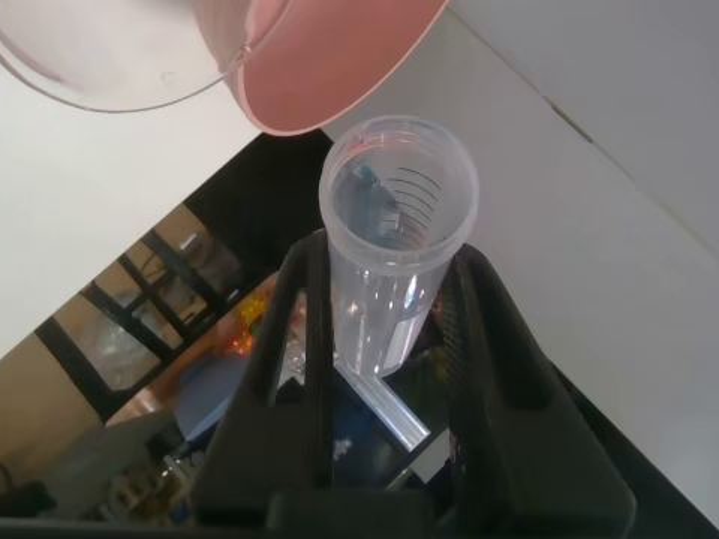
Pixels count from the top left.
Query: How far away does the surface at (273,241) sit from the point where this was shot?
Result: 104.1 cm
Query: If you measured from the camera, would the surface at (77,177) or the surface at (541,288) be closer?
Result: The surface at (77,177)
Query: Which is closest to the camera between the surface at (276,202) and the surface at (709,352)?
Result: The surface at (709,352)
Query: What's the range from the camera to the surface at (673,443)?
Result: 52.5 cm
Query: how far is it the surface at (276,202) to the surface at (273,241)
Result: 8.6 cm
